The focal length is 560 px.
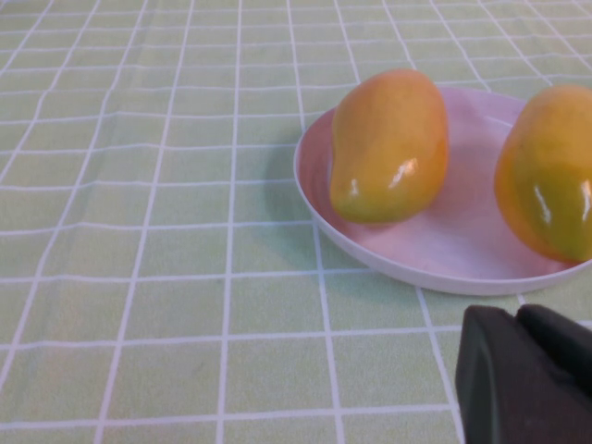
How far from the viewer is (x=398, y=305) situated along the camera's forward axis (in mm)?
271

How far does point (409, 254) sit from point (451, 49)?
26.7cm

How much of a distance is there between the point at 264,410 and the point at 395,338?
6.9 centimetres

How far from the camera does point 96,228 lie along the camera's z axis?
316 mm

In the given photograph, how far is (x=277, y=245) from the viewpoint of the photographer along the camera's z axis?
0.996 feet

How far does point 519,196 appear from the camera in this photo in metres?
0.271

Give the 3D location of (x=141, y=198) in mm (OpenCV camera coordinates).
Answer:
(-91, -19, 335)

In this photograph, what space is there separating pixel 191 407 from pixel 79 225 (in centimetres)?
13.9

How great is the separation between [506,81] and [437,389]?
0.293 meters

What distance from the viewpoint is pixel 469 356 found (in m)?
0.100

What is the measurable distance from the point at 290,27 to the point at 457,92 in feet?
0.673

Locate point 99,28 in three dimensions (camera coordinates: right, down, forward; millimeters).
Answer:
(-179, -187, 523)

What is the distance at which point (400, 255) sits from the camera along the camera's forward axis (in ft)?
0.961

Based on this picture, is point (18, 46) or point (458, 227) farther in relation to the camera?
point (18, 46)

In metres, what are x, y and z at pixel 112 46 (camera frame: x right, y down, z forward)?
(-0.158, -0.161, 0.493)

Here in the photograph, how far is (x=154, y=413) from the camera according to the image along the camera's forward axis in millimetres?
231

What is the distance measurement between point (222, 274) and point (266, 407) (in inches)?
3.15

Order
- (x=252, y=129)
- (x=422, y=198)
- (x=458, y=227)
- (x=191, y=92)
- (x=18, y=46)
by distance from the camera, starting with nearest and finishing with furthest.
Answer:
(x=422, y=198) → (x=458, y=227) → (x=252, y=129) → (x=191, y=92) → (x=18, y=46)

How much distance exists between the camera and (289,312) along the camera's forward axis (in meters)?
0.269

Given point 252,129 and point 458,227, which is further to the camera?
point 252,129

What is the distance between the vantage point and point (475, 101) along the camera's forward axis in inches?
15.11

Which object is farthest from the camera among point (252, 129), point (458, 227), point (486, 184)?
point (252, 129)

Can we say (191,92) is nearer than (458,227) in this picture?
No
